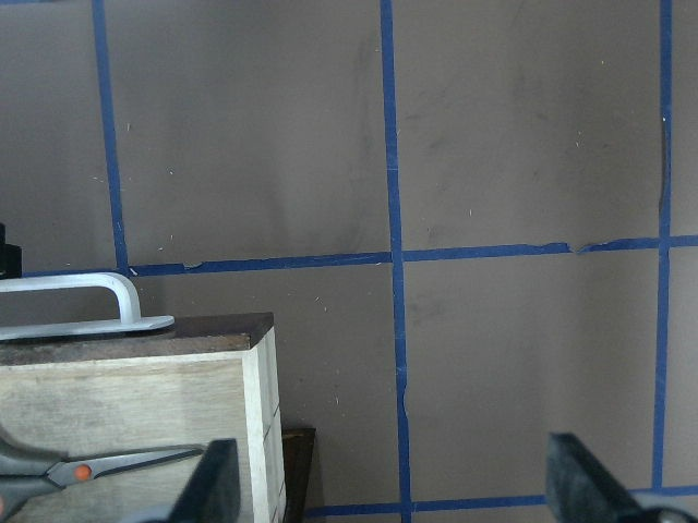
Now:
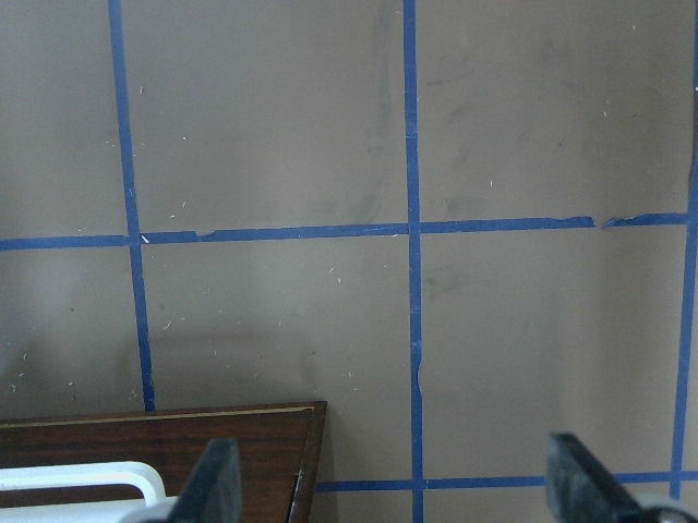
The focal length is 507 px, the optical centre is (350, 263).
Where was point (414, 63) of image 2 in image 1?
[394, 99]
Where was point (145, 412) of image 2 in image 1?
hidden
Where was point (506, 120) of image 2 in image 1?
[483, 151]
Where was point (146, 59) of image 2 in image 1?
[133, 97]
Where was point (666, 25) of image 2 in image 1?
[633, 59]
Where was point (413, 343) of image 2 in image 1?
[399, 368]
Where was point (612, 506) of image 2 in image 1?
on the gripper
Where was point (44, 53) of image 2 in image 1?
[31, 93]
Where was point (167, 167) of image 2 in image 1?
[154, 201]
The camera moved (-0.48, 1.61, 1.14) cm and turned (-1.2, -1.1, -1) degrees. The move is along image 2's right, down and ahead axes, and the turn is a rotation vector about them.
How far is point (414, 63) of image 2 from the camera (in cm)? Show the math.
Match in image 1: (394, 99)
Lens distortion: small
Corrected for the turn = (394, 99) rotated by (1.2, 1.1, 1) degrees = (407, 88)
Parallax in y = 88 - 63 = 25 px
Pixels from centre = 88 - 263 = -175 px
Depth = (focal length * move down - pixels from centre * move ahead) / parallax = (507 * 1.61 - (-175) * 1.14) / 25 = (816.27 - (-199.5)) / 25 = 1015.77 / 25 = 40.6 cm
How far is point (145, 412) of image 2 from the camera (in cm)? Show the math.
Match in image 1: hidden, so can't triangulate
Estimated depth ≈ 46.4 cm
